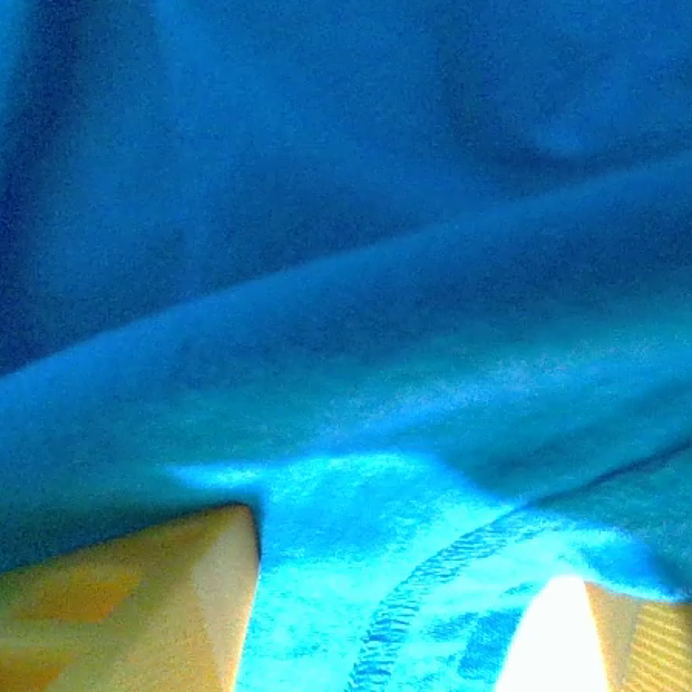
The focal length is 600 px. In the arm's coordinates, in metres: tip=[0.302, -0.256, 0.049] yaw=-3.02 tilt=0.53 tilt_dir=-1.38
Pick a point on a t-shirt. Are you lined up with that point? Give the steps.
T-shirt: pixel (424, 600)
Going straight down, the gripper lands at: (417, 541)
Gap right in the picture: about 0.001 m
Gap up in the picture: about -0.006 m
Picture right, in the arm's axes = (cos(yaw), sin(yaw)) = (cos(-3.02), sin(-3.02)) = (-0.993, -0.121)
Picture up, in the arm's axes = (-sin(yaw), cos(yaw)) = (0.121, -0.993)
Move = gap right * picture right + gap up * picture up = 0.001 * (-0.993, -0.121) + (-0.006) * (0.121, -0.993) = (-0.002, 0.006) m
Goal = tip + move = (0.302, -0.256) + (-0.002, 0.006) = (0.300, -0.250) m
Length of the move = sqrt((-0.002)^2 + 0.006^2) = 0.006 m
Lined up (within 0.02 m)? 0.006 < 0.02, so yes
